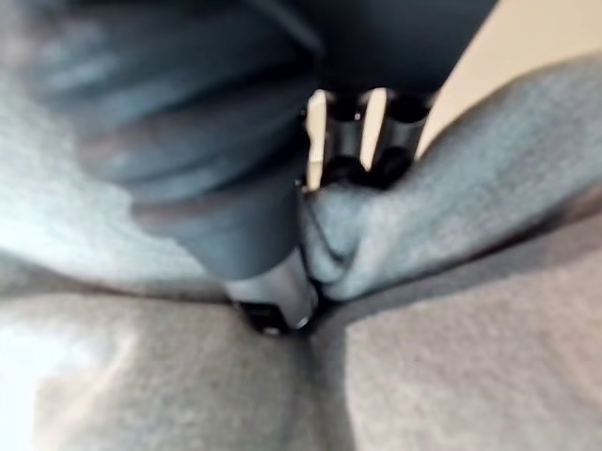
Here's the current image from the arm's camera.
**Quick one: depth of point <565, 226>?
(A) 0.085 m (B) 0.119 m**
A

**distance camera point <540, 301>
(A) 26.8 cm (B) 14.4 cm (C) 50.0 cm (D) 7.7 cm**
D

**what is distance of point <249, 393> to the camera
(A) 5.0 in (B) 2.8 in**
B

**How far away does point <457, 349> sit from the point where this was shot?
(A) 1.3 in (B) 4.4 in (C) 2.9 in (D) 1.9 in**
C

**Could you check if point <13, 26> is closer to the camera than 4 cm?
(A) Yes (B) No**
B

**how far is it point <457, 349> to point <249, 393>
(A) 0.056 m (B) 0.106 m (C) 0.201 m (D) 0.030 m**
A

